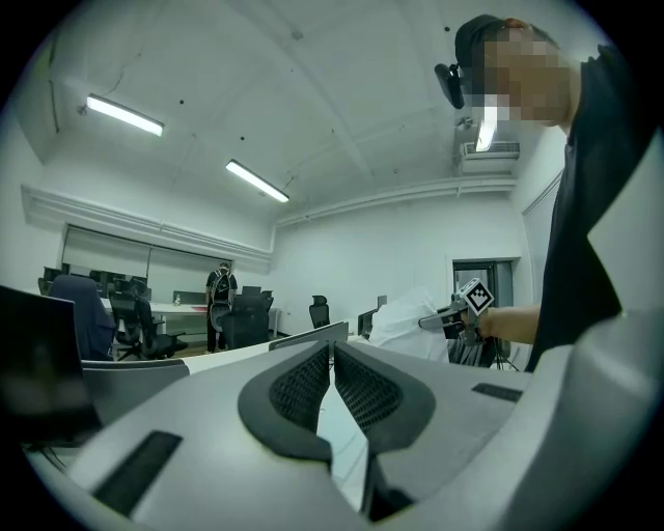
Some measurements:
> How far does the camera sit from the surface at x=260, y=269? Use a full sentence.
Along the camera's viewing axis, the surface at x=260, y=269 is 4.13 meters out.
> Camera-wise, the surface at x=472, y=242 or the surface at x=332, y=244, which is closer? Use a full sentence.
Between the surface at x=472, y=242 and the surface at x=332, y=244, the one that comes first in depth is the surface at x=472, y=242.
> How far does the surface at x=472, y=242 sit from the surface at x=332, y=244? Use a full sentence.
Taking depth into account, the surface at x=332, y=244 and the surface at x=472, y=242 are 2.65 meters apart.
> What's the distance to the surface at x=236, y=273 from the camera position? Use a full sentence.
The photo places the surface at x=236, y=273 at a depth of 3.52 meters.
> Tell me how far into the scene the surface at x=365, y=192 sits, measured from the camera. Use a full sentence.
In this image, the depth of the surface at x=365, y=192 is roughly 2.96 meters.
> is the surface at x=350, y=316 closer than 1 meter to the camera
No
> distance from camera to the surface at x=291, y=174? Use a full sentence.
The surface at x=291, y=174 appears at a camera distance of 2.83 meters.
